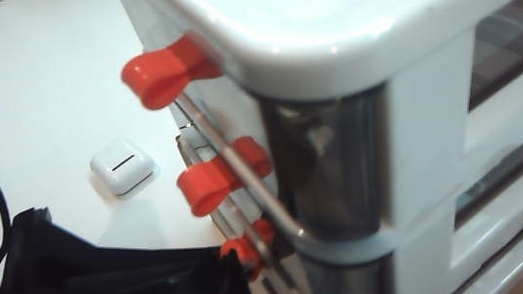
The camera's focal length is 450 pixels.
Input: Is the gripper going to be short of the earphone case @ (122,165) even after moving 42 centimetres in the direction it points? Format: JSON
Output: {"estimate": false}
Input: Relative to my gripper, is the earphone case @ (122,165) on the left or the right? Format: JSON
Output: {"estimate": "left"}
